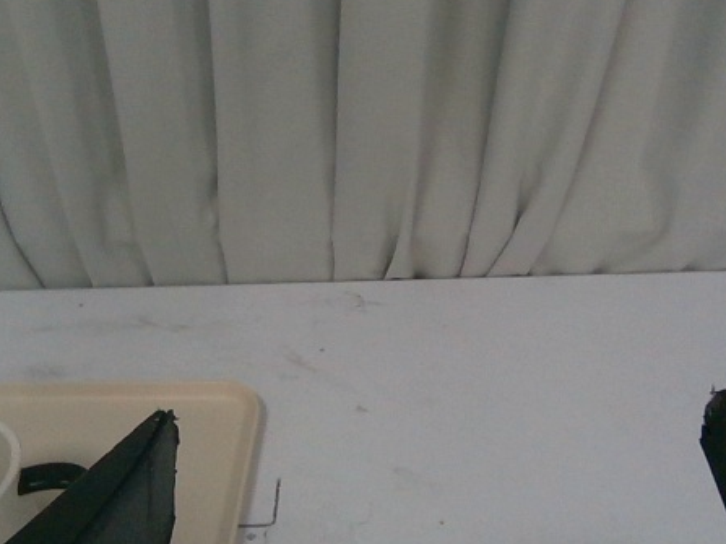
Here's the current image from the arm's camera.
Q1. Camera-to-spot at pixel (x=43, y=327) range?
A1. 57.5 cm

Q2. Under 32 cm from the camera, the spot at pixel (x=361, y=64)? Answer yes or no.
A2. No

Q3. Tell me how far into the scene the spot at pixel (x=101, y=317) sits, measured from the camera.
A3. 58.9 cm

Q4. What's the z-distance of the spot at pixel (x=416, y=127) from the camera?
A4. 51.8 cm

Q5. Next, the distance between the spot at pixel (x=361, y=64) and the spot at pixel (x=416, y=127).
A5. 6.9 cm

Q6. How far does the spot at pixel (x=359, y=289) lie from the point of view of this shot?
A6. 62.6 cm

Q7. What distance separates the spot at pixel (x=622, y=398) from the camera?
A7. 49.3 cm

Q8. What is the direct line distance between the spot at pixel (x=622, y=398) and the spot at pixel (x=43, y=327)?
A8. 49.4 cm

